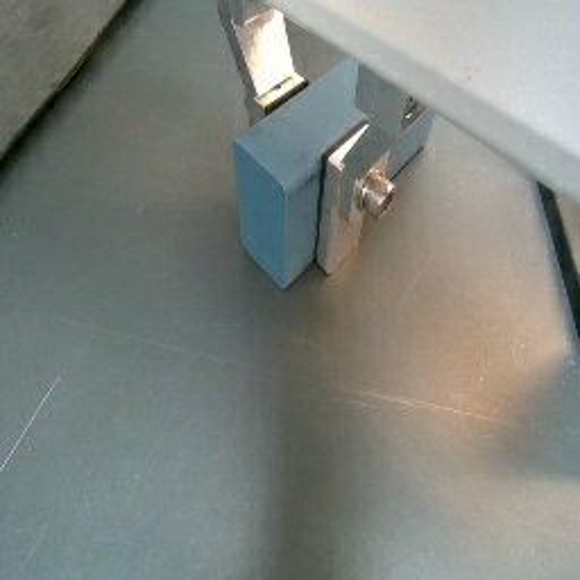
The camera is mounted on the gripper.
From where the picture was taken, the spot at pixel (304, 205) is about 5.0 inches away.
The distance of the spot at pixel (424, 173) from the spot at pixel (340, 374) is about 3.7 inches.
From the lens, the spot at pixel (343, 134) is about 5.1 inches away.
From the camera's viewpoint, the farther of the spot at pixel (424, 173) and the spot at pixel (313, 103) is the spot at pixel (424, 173).
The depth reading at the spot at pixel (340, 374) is 4.8 inches.
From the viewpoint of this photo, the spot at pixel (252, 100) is 5.6 inches away.
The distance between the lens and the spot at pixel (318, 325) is 5.2 inches.
